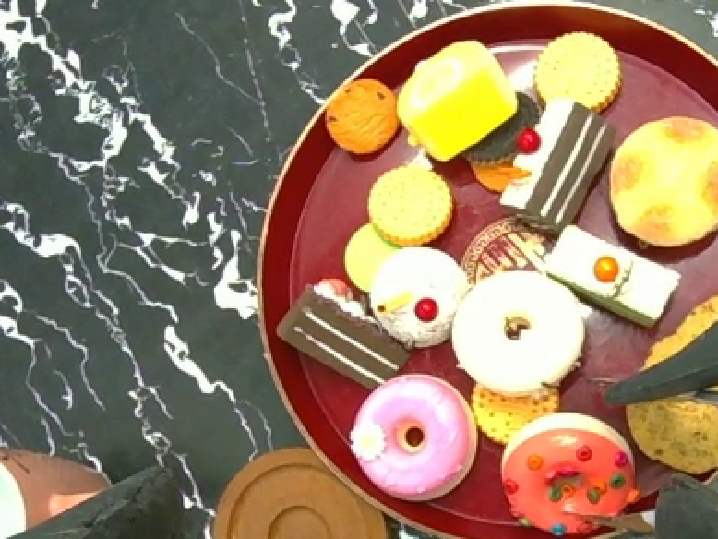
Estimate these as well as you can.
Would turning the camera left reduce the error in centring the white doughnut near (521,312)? No.
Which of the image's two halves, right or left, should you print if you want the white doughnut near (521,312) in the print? Right.
